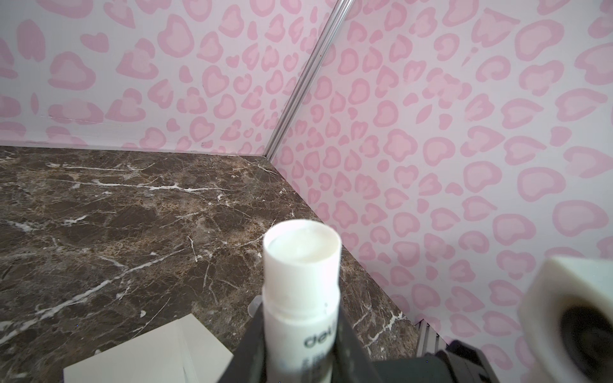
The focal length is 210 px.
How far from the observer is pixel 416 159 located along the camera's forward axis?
0.59m

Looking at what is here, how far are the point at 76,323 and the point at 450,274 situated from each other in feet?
2.41

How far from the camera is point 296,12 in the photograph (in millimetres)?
586

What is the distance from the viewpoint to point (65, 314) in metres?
0.25

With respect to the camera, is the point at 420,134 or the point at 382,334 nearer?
the point at 382,334

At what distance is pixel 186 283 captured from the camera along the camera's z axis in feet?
1.12

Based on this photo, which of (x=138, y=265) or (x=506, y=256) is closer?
(x=138, y=265)

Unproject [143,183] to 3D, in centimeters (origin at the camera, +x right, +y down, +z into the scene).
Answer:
(-31.6, -1.3, 43.8)

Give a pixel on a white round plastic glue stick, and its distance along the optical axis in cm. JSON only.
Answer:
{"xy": [301, 281], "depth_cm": 5.7}

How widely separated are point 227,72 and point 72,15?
0.28m

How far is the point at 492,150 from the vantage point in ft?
1.65

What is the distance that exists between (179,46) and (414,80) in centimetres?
58.1

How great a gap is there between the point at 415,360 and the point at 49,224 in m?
0.46

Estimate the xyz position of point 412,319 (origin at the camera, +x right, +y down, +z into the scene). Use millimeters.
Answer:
(335, 349, 624)

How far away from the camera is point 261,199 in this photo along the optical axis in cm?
61.1

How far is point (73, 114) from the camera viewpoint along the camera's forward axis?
0.41 m

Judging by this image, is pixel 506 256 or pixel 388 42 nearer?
pixel 506 256

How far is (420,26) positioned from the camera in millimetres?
562
